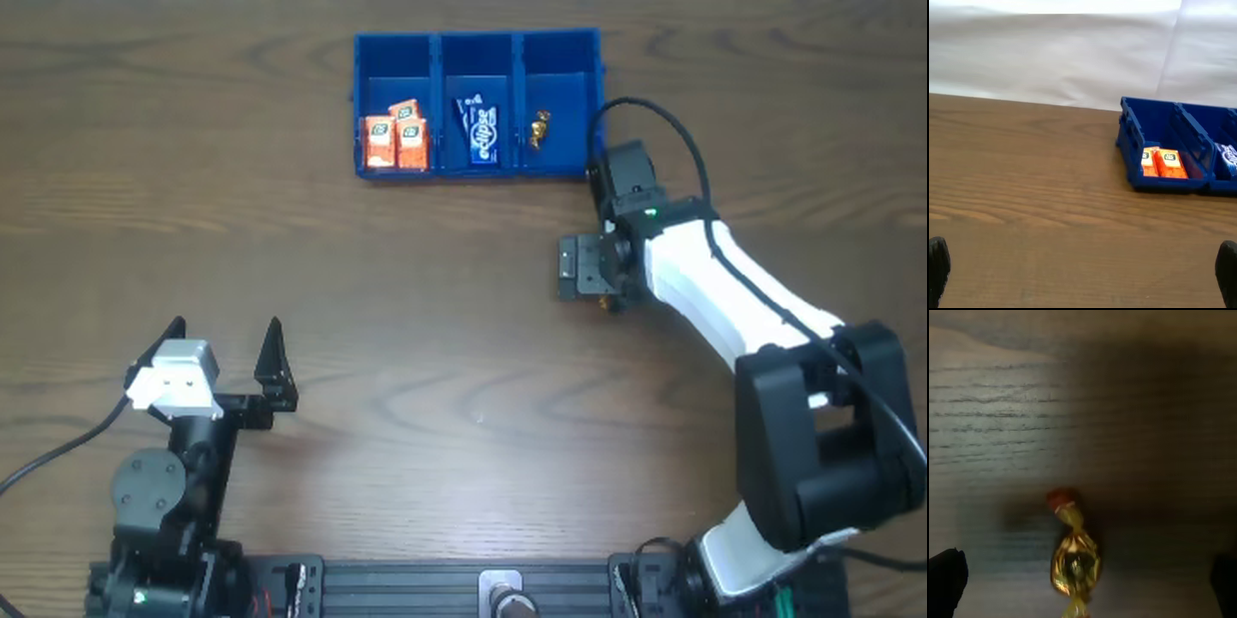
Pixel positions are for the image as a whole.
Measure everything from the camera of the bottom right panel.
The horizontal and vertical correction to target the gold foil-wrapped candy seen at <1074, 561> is 0.3 in to the left and 0.4 in down.
